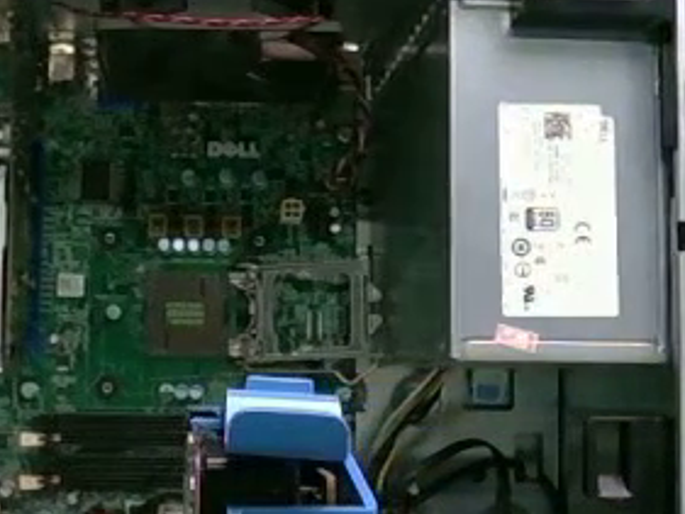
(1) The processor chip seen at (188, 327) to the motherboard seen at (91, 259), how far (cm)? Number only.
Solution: 6.0
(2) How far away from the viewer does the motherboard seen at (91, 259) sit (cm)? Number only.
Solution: 48.4
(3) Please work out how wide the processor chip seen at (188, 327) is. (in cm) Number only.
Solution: 3.9
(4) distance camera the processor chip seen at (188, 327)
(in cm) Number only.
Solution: 48.2
